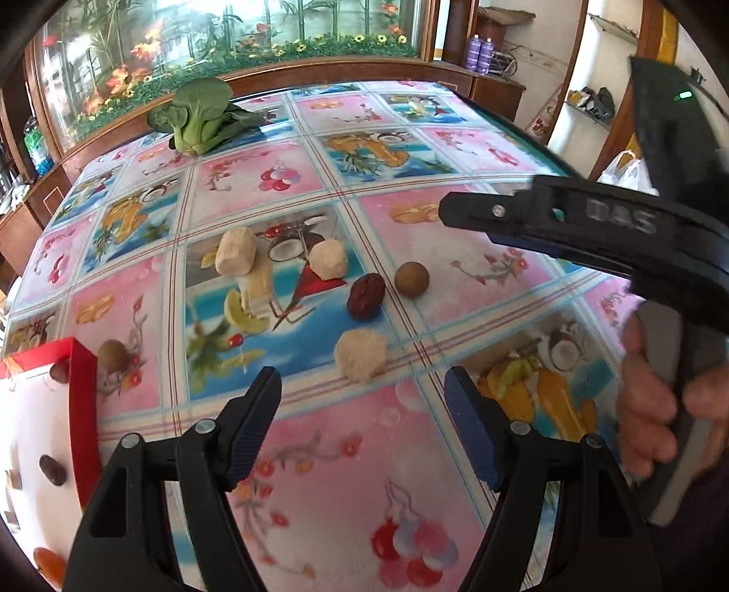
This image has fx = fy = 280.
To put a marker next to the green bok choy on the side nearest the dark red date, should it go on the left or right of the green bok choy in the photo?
Right.
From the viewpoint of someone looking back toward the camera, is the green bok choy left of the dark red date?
No.
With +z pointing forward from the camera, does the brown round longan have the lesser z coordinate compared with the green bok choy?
Yes.
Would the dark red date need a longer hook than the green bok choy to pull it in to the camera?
No.
